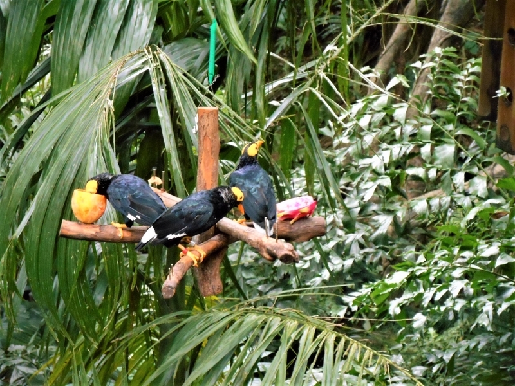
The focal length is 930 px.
Question: How far is the point at (82, 5) beyond the wooden perch at (136, 231) as seen from the camera? I need it in cm. Write numbers in words.
Answer: thirty centimetres

Question: Does the cut wooden log at (208, 245) sit beyond the 300 centimetres mark from the camera? True or false?
Answer: false

Question: distance camera the orange peel
I need it in cm. Write numbers in words.
Answer: one hundred seventy-eight centimetres

Question: depth of the vertical wooden post at (208, 183)
I need it in cm. Write numbers in words.
Answer: one hundred ninety-five centimetres

